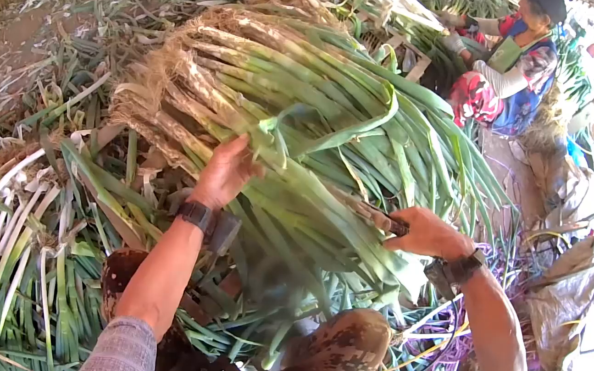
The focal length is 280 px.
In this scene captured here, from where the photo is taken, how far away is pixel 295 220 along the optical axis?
20.99 inches

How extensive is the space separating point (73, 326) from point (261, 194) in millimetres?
704

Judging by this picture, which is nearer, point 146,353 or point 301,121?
point 146,353

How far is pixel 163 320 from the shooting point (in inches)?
12.80

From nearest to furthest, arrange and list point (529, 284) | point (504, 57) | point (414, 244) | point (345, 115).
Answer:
point (414, 244) → point (345, 115) → point (504, 57) → point (529, 284)

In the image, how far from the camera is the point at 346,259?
534 millimetres

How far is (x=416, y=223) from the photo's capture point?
0.404 meters

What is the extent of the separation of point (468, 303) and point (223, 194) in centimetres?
42.5

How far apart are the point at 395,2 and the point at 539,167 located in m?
1.636

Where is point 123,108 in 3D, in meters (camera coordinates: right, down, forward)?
(-0.460, -0.201, 0.624)

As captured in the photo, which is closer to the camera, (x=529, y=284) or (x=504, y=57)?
(x=504, y=57)

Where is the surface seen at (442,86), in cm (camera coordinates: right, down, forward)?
(73.7, -48.3, 121.8)

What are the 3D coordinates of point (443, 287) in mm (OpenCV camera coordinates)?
(230, 163, 378)

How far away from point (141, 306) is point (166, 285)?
4.9 centimetres

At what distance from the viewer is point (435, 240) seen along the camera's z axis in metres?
0.368

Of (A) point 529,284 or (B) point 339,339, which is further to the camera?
(A) point 529,284

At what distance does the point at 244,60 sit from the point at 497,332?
763 millimetres

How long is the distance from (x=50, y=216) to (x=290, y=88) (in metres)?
0.796

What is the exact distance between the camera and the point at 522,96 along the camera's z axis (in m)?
0.880

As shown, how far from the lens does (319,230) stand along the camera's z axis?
537 millimetres

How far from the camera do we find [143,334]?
0.841 feet

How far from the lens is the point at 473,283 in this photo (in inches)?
12.90

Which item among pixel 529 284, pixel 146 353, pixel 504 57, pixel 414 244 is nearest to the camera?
pixel 146 353
